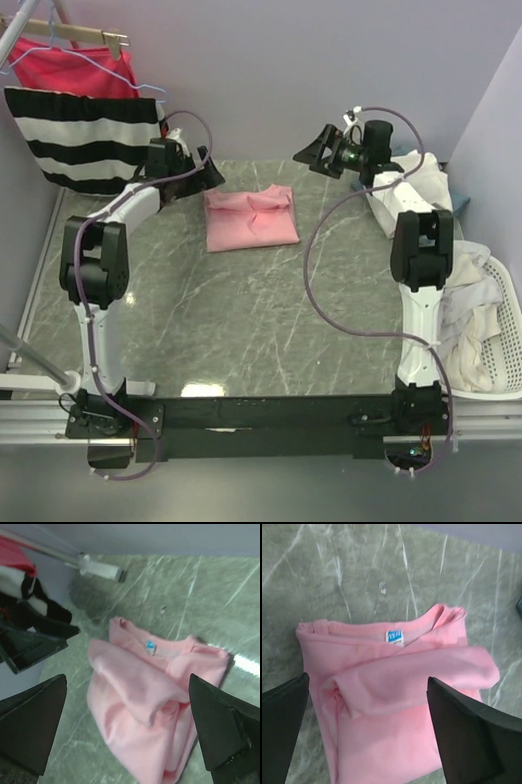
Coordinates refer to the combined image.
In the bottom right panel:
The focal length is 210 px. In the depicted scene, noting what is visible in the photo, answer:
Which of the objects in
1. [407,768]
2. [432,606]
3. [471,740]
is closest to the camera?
[471,740]

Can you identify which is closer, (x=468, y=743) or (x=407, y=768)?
(x=468, y=743)

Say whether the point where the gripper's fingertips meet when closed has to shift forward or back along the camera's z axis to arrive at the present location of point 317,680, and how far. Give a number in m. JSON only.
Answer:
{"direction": "forward", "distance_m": 0.053}

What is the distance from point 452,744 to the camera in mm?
101

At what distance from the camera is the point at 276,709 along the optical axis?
0.319 ft

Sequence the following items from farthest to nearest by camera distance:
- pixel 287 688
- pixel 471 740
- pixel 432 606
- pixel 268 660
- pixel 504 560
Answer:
1. pixel 504 560
2. pixel 432 606
3. pixel 268 660
4. pixel 287 688
5. pixel 471 740

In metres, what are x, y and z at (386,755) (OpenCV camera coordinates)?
(-0.006, 0.108, 0.223)

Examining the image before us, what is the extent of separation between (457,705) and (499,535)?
0.38m

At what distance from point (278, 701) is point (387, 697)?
106 mm

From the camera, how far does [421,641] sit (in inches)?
11.45

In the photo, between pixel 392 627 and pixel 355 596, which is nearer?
pixel 355 596

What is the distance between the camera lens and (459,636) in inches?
11.90

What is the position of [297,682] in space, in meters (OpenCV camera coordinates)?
(-0.058, 0.017, 0.125)

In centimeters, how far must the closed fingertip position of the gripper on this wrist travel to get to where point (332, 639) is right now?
8.3

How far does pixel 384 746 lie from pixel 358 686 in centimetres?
8.2

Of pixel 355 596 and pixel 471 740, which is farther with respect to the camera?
pixel 355 596

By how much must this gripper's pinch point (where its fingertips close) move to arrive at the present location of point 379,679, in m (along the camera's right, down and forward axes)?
(0.005, 0.005, 0.045)

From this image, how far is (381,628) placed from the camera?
0.26 m

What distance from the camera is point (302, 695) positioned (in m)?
0.13

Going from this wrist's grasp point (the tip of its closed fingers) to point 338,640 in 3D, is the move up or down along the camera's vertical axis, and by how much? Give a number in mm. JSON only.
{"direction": "up", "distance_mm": 32}

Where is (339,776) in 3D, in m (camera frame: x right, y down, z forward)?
(-0.052, 0.122, 0.204)

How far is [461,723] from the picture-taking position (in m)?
0.09

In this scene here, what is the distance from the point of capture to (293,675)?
0.20 m

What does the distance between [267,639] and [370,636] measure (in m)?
0.11

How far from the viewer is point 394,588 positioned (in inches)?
10.83

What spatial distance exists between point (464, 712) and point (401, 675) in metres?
0.12

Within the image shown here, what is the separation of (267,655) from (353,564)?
0.450 ft
